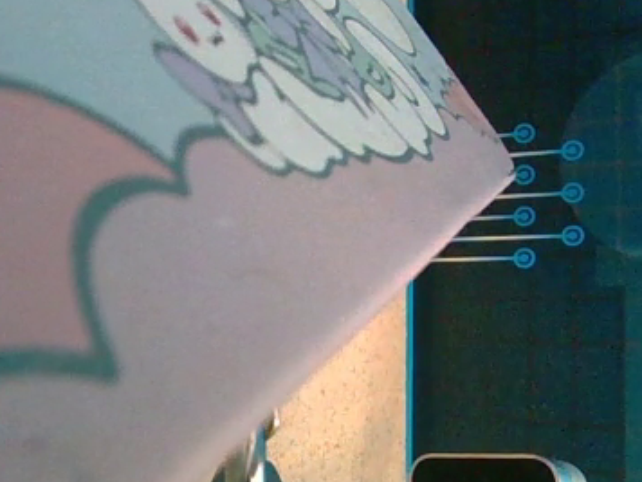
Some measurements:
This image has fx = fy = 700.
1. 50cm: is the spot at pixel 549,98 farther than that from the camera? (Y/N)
Y
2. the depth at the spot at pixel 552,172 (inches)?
25.4
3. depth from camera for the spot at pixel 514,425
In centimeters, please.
63.0
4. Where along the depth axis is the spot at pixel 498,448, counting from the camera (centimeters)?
63.3
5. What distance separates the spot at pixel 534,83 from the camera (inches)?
25.9
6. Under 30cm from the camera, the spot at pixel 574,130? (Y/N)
N
